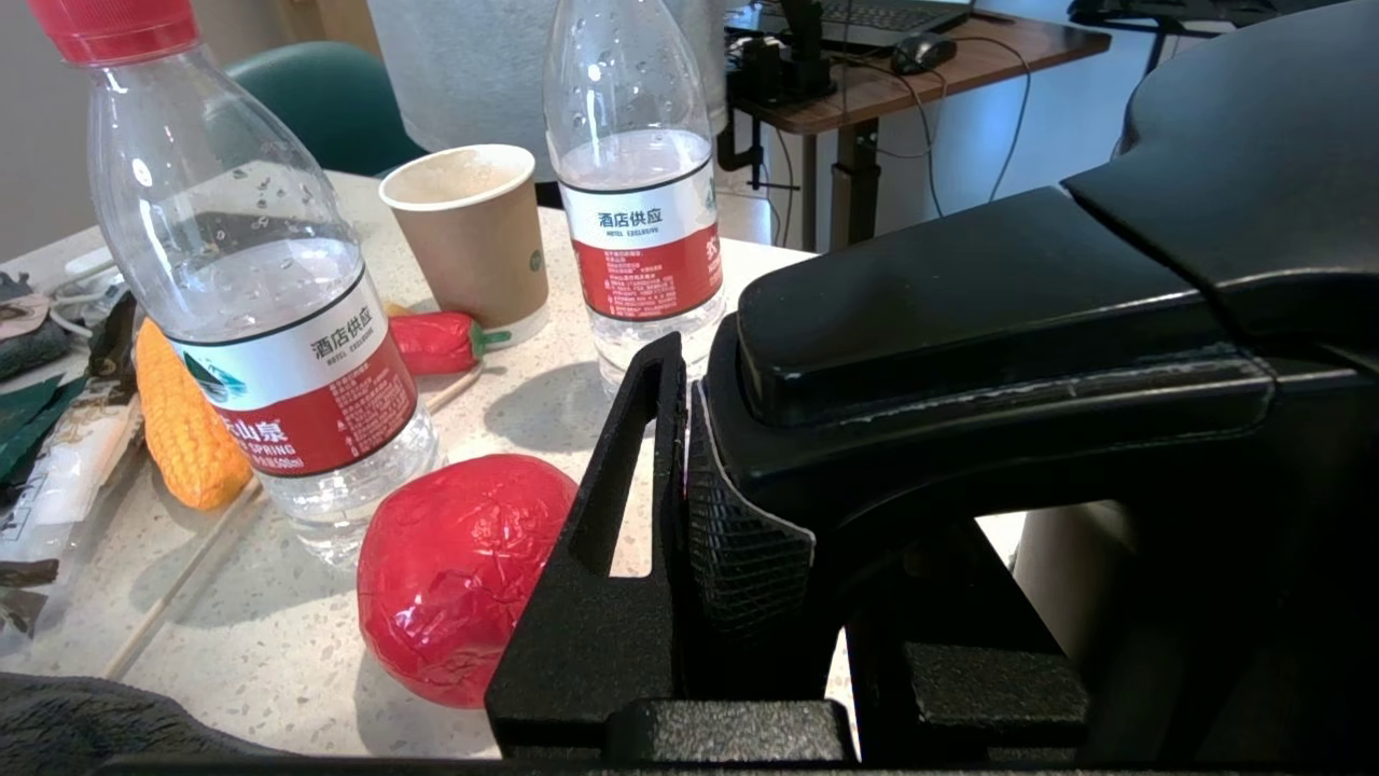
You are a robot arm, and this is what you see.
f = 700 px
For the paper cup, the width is 7 centimeters.
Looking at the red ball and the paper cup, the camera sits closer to the red ball.
